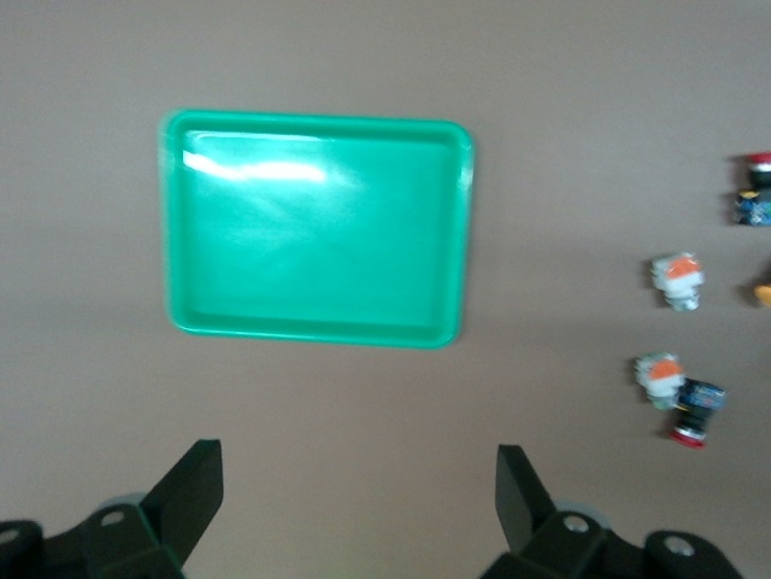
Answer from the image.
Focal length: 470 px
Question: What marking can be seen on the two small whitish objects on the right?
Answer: Each one has an orange patch on it.

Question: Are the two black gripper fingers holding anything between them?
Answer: No, nothing.

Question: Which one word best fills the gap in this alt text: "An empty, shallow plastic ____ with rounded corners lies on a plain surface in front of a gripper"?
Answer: tray

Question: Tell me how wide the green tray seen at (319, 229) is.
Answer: 34.1cm.

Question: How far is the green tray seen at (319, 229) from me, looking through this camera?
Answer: 54.3cm.

